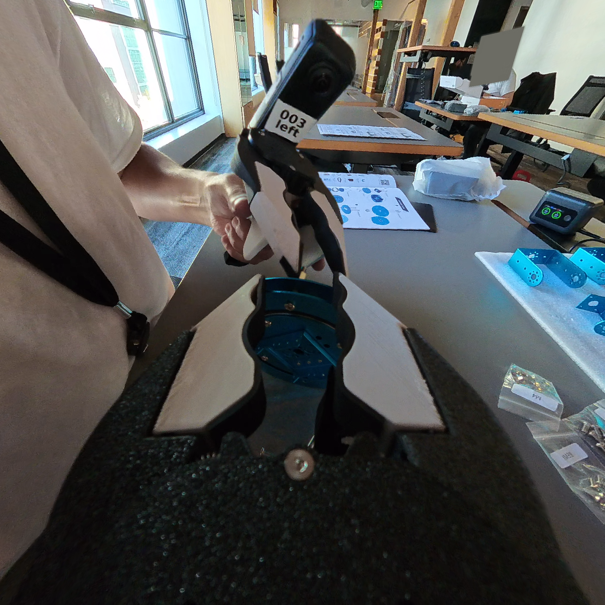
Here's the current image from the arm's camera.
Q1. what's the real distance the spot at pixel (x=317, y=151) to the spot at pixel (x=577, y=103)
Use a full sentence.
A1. The distance of the spot at pixel (x=317, y=151) from the spot at pixel (x=577, y=103) is about 503.5 cm.

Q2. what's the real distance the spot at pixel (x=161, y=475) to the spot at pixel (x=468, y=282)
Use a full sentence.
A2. The distance of the spot at pixel (x=161, y=475) from the spot at pixel (x=468, y=282) is about 39.9 cm.

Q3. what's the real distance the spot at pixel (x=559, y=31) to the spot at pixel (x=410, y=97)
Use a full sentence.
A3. The distance of the spot at pixel (x=559, y=31) from the spot at pixel (x=410, y=97) is about 286.0 cm.

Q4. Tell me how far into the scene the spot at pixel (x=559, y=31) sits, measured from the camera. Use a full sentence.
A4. By my estimate, the spot at pixel (x=559, y=31) is 403.8 cm from the camera.

